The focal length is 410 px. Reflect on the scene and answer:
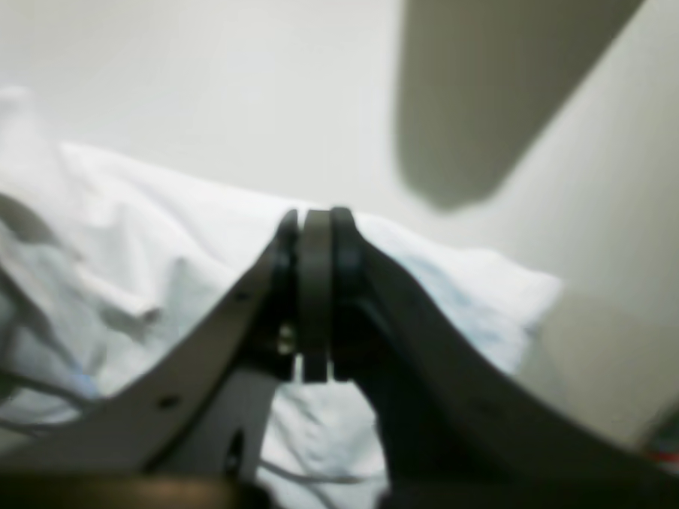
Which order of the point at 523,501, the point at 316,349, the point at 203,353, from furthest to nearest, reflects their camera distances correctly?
the point at 316,349
the point at 203,353
the point at 523,501

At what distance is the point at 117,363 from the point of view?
0.233 meters

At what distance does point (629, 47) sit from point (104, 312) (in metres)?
0.351

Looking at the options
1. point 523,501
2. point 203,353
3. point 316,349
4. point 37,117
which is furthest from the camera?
point 37,117

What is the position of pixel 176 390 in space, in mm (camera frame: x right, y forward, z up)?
(-24, 60, -20)

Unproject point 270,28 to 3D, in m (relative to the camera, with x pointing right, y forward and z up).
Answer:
(-0.042, 0.245, 0.134)

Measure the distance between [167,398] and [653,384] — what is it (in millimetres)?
288

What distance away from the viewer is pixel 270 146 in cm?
24.2

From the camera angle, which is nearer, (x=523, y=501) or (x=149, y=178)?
(x=523, y=501)

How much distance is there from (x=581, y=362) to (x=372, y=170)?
0.549 feet

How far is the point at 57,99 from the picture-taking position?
0.770 ft

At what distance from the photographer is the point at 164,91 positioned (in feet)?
0.786

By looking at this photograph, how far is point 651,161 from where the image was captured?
0.255m

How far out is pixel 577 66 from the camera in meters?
0.255

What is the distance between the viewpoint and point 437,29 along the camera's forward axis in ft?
0.822

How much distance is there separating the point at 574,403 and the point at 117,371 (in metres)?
0.267

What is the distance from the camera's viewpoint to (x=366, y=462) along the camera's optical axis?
9.34 inches

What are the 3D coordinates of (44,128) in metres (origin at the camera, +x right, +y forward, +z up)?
(-0.172, 0.233, 0.073)

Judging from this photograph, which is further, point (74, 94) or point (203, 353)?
point (74, 94)

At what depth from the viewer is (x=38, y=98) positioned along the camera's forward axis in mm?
234

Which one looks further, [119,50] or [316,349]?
[119,50]

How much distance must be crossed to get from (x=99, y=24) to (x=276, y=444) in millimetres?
268

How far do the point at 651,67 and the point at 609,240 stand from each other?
110mm
